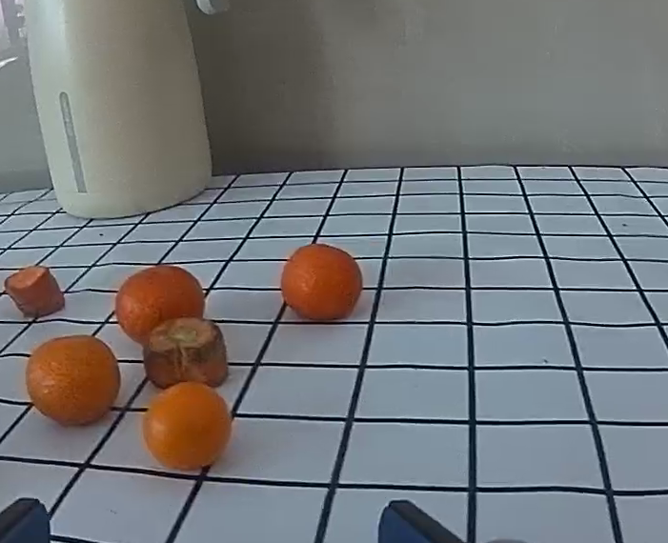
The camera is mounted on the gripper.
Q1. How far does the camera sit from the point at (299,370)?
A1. ~30.5 cm.

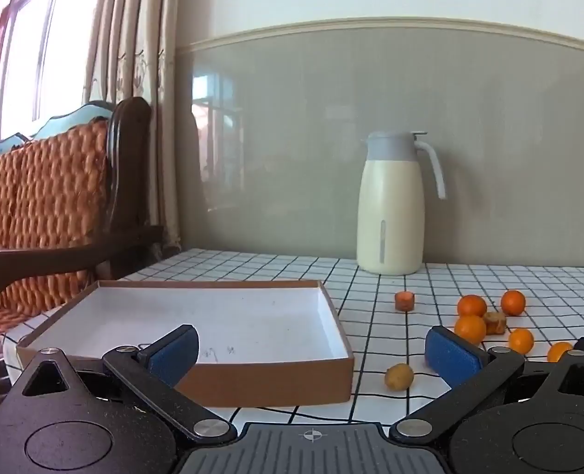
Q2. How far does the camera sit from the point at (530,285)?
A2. ~51.3 cm.

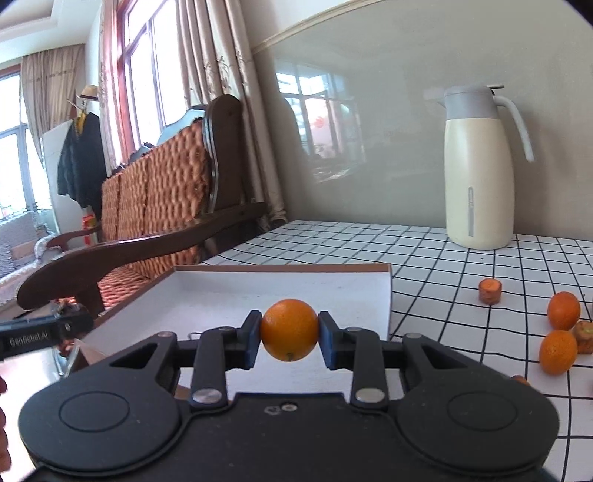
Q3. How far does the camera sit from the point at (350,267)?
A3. ~32.0 cm.

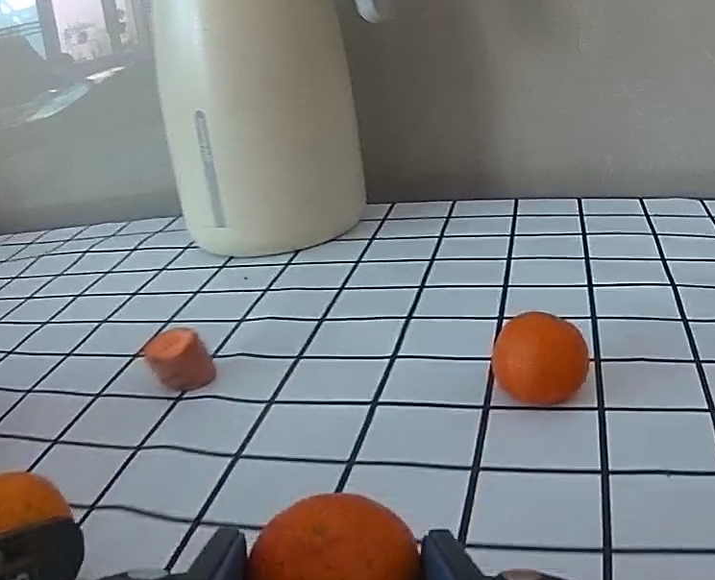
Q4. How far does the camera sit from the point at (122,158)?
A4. ~63.7 cm.

